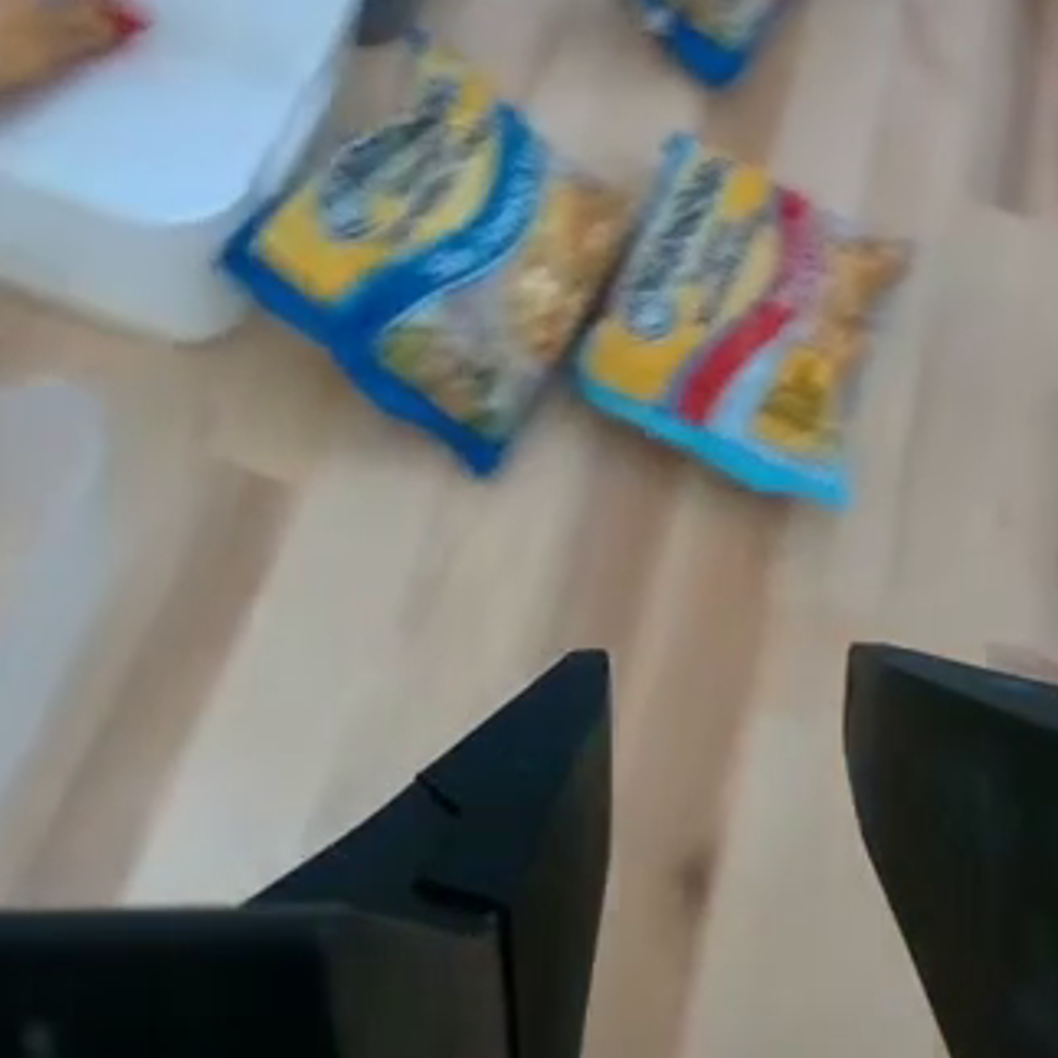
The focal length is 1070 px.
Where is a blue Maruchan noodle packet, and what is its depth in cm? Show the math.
Location: (434, 257)
Edge pixels: (329, 155), (564, 355)
Span in the image = sqrt((564 - 329)**2 + (355 - 155)**2) = 309 px
Real span ~ 10.5 cm
Depth = focal length * real span / span in the image = 1070 * 10.5 / 309 = 36.4 cm
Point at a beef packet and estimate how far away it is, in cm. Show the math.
Location: (725, 352)
Edge pixels: (621, 271), (861, 370)
Span in the image = sqrt((861 - 621)**2 + (370 - 271)**2) = 260 px
Real span ~ 10.1 cm
Depth = focal length * real span / span in the image = 1070 * 10.1 / 260 = 41.6 cm
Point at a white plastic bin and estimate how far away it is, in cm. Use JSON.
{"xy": [214, 116], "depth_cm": 42.2}
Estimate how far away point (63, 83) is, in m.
0.410
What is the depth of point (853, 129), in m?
0.522
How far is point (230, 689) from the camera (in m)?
0.338
